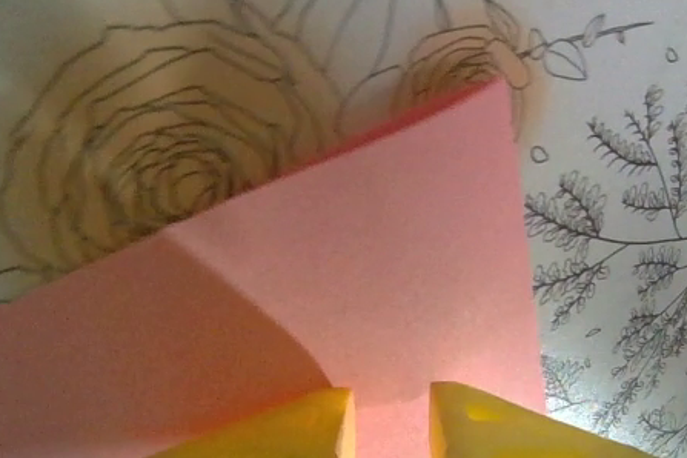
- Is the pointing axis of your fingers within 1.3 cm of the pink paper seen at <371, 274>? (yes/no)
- No.
